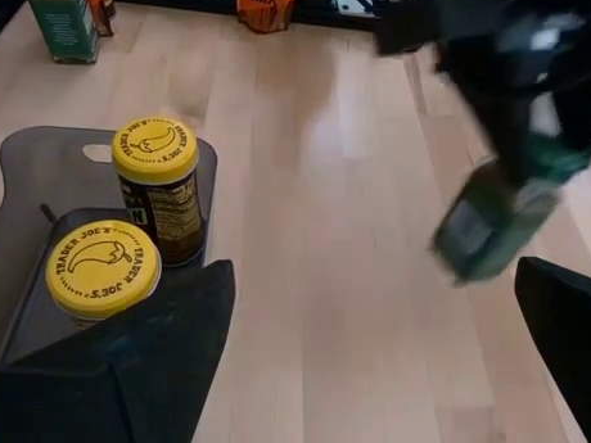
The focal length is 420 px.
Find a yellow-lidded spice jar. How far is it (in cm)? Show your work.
Location: (156, 141)
Edge pixels: (123, 194), (197, 188)
Span in pixels = √((197 − 123)² + (194 − 188)²) = 74 px
Physical span ≈ 4.3 cm
Depth = focal length × physical span / span in pixels = 420 × 4.3 / 74 = 24.4 cm
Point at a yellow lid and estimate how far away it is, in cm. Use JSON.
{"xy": [104, 265], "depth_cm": 19.4}
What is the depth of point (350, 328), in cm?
31.9
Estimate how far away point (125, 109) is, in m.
0.415
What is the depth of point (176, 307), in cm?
7.7
